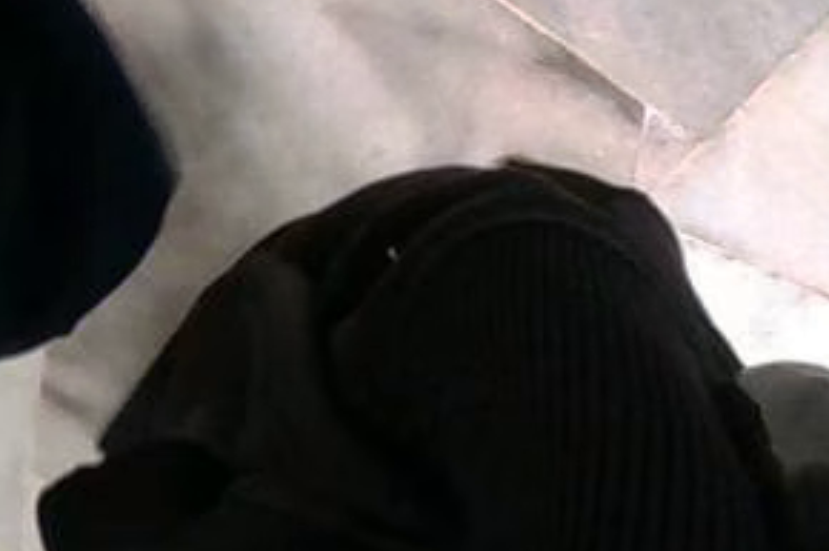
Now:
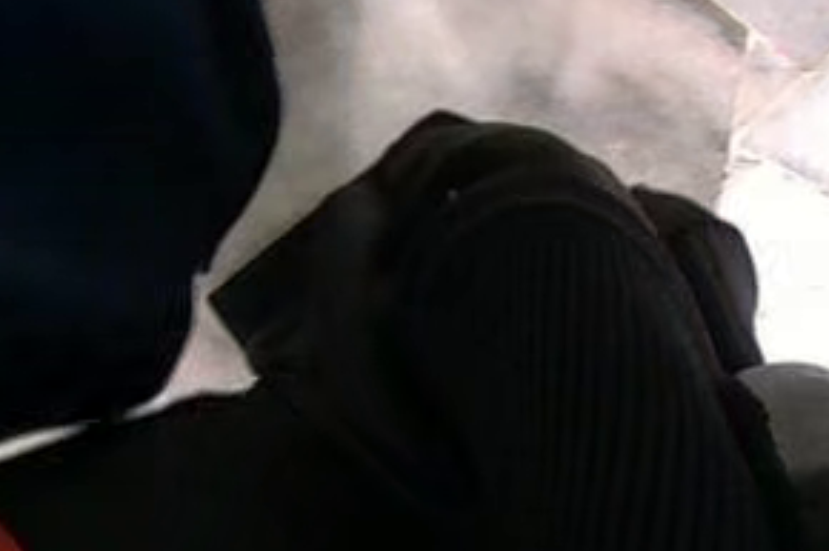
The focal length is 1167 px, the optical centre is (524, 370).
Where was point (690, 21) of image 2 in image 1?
[587, 100]
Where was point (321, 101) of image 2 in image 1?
[232, 199]
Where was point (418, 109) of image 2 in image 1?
[328, 198]
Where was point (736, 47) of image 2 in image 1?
[633, 122]
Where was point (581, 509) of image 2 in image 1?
on the gripper
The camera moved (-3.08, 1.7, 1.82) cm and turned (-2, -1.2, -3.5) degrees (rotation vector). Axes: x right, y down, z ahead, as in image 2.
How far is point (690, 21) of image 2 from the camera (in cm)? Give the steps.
In image 1: (587, 100)
Lens distortion: small
Corrected for the turn = (587, 100) rotated by (2, 1.2, 3.5) degrees = (630, 61)
Disparity in x = 630 − 690 = -60 px
Pixels from centre = 630 − 524 = 106 px
Depth = (focal length × move right − pixels from centre × move ahead) / disparity = (1167 × (-3.08) − 106 × 1.82) / (-60) = (-3594.36 − 192.92) / (-60) = -3787.28 / (-60) = 63.1 cm
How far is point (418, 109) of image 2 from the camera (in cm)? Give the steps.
In image 1: (328, 198)
Lens distortion: small
Corrected for the turn = (328, 198) rotated by (2, 1.2, 3.5) degrees = (364, 146)
Disparity in x = 364 − 418 = -54 px
Pixels from centre = 364 − 524 = -160 px
Depth = (focal length × move right − pixels from centre × move ahead) / disparity = (1167 × (-3.08) − (-160) × 1.82) / (-54) = (-3594.36 − (-291.2)) / (-54) = -3303.16 / (-54) = 61.2 cm
